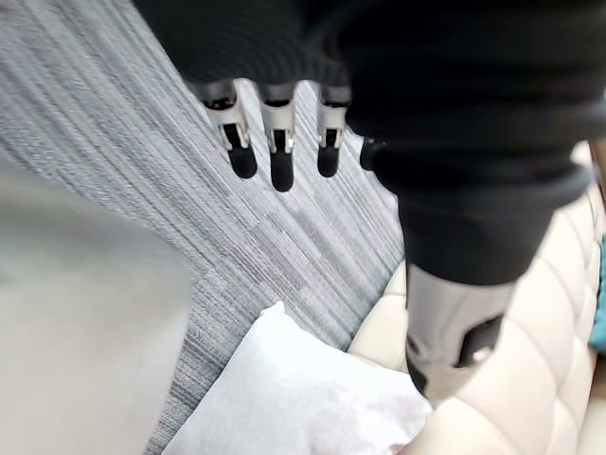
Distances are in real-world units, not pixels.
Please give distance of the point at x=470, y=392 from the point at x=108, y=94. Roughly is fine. 83 cm.
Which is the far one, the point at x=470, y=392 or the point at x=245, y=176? The point at x=470, y=392.
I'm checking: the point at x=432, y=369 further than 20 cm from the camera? No.
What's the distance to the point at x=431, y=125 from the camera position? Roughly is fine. 5 cm.
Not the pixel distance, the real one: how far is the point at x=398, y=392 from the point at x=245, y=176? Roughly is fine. 43 cm.
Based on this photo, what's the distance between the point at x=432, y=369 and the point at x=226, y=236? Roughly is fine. 59 cm.
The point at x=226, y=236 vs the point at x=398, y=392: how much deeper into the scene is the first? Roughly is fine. 18 cm.
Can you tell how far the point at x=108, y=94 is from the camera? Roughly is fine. 52 cm.
